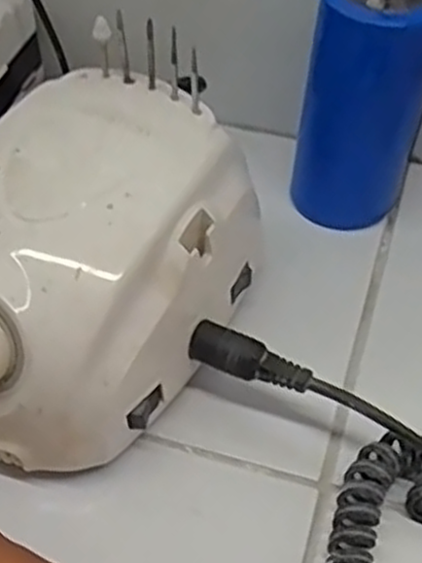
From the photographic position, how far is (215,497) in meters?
0.281

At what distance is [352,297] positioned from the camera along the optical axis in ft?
1.150

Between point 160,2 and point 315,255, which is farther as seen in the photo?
point 160,2

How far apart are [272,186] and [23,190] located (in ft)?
0.492

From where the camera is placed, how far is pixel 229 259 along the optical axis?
310mm

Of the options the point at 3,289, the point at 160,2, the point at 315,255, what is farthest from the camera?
the point at 160,2

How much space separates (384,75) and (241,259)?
0.301 feet

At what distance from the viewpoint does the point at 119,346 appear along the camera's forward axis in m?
0.262

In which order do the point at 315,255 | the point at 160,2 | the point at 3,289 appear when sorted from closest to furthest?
the point at 3,289 → the point at 315,255 → the point at 160,2

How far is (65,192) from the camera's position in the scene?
267 millimetres

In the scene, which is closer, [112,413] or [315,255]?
[112,413]

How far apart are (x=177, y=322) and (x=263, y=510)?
0.076 m

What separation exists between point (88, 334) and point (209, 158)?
0.265ft

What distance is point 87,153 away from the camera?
11.01 inches

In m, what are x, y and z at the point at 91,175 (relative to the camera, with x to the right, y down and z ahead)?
(-0.042, -0.036, 0.273)

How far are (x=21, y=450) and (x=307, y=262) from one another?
0.524 feet

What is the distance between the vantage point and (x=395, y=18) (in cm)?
30.9

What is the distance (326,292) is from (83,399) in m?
0.135

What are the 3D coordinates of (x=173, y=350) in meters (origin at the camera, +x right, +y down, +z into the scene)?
(-0.014, 0.026, 0.285)

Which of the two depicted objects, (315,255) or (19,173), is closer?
(19,173)

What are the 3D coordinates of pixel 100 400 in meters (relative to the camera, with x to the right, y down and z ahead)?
(-0.038, 0.041, 0.264)

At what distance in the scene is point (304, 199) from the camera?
378mm

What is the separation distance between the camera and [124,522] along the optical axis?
0.269 meters
